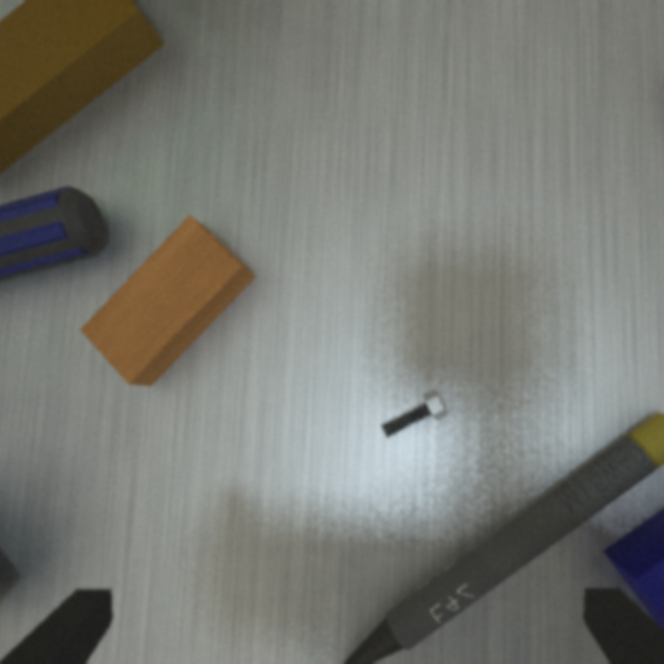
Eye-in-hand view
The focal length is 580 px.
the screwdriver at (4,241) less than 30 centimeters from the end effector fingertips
Yep

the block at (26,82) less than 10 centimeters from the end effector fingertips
Nope

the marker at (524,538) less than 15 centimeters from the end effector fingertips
Yep

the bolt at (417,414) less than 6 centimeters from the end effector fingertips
Nope

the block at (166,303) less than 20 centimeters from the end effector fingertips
Yep

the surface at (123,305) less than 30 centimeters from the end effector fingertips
Yep

